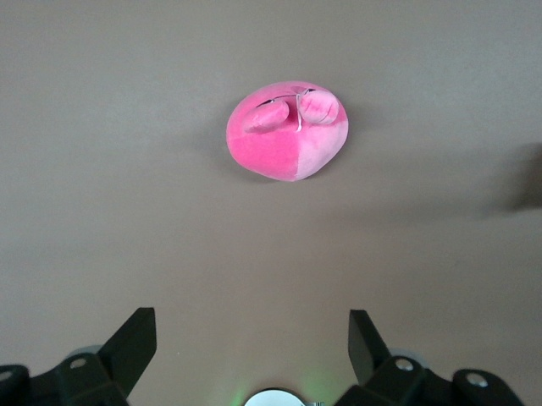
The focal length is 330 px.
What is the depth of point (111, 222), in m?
0.618
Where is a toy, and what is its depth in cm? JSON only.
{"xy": [287, 129], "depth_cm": 42.9}
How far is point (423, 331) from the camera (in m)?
0.638
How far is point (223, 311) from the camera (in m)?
0.648
